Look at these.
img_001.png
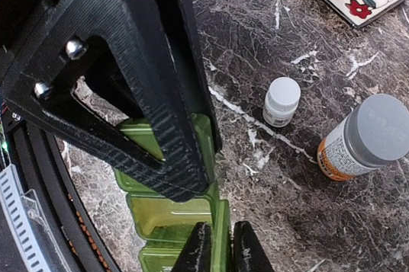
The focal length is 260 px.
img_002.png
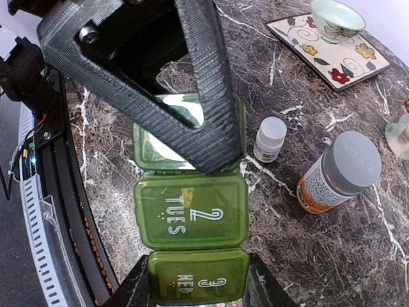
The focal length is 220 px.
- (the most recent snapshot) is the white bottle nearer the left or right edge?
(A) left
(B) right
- (B) right
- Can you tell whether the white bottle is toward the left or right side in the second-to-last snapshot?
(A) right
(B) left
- (A) right
